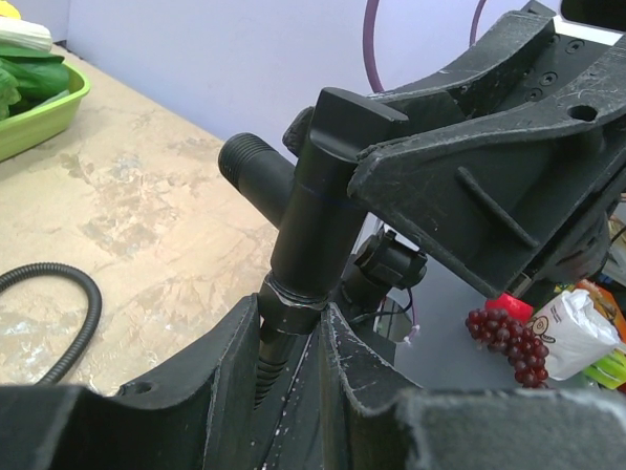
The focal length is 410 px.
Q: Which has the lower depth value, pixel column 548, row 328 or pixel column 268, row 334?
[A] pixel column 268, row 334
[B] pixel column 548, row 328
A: A
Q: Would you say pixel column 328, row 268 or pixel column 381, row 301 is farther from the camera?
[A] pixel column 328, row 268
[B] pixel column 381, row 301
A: B
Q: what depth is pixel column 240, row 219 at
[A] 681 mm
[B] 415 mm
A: A
